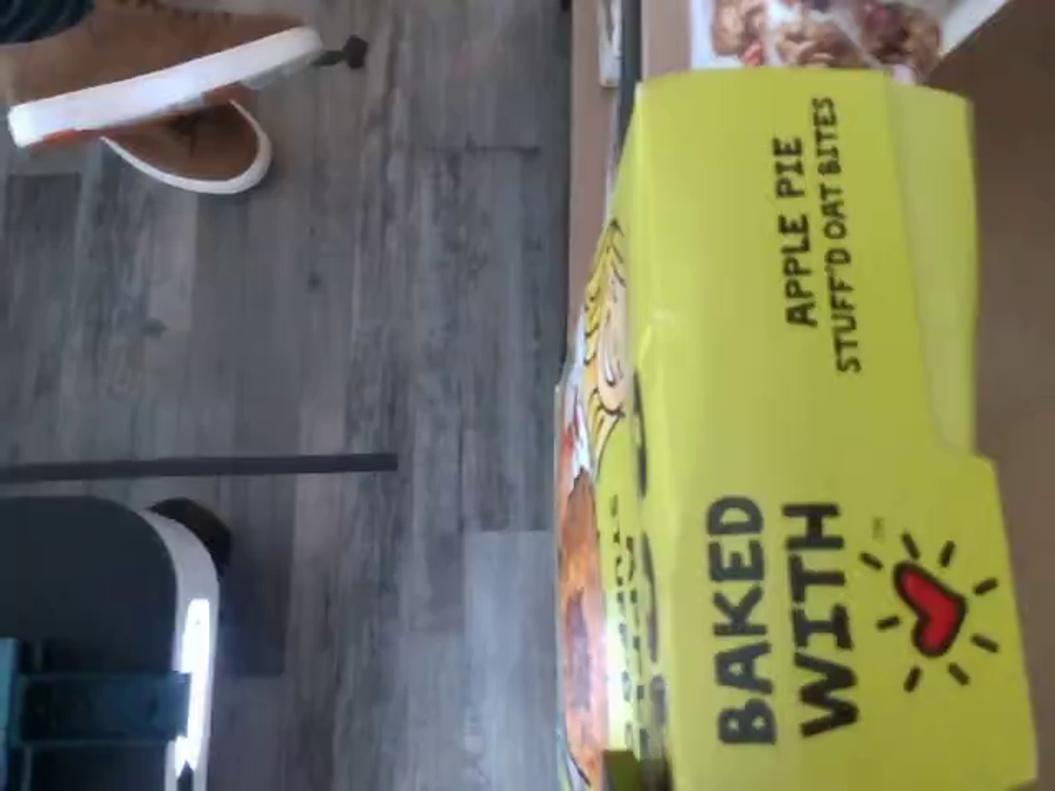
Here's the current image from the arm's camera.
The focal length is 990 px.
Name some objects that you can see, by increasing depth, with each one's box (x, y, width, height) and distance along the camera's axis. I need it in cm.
1. brown shoe: [0, 0, 323, 147], 92.9 cm
2. brown shoe: [104, 102, 168, 92], 104.8 cm

